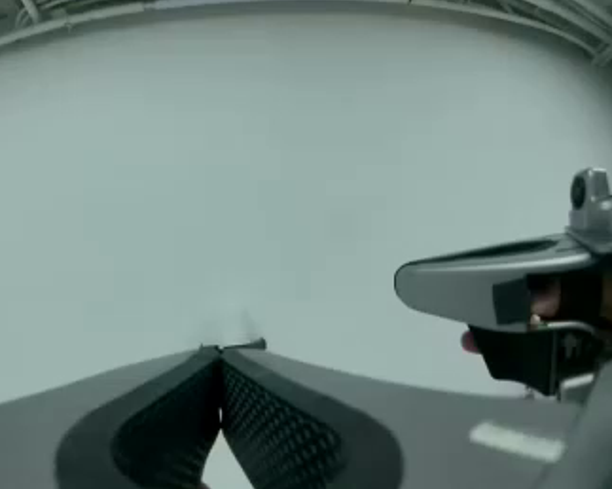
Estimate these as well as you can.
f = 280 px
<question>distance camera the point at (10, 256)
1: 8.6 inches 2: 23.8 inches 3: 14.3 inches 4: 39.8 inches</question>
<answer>2: 23.8 inches</answer>
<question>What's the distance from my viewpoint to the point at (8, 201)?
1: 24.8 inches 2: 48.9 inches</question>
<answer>1: 24.8 inches</answer>
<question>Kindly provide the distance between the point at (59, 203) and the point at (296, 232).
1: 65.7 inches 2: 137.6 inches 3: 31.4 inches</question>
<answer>3: 31.4 inches</answer>
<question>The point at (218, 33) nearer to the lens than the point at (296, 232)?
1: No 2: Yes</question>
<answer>1: No</answer>
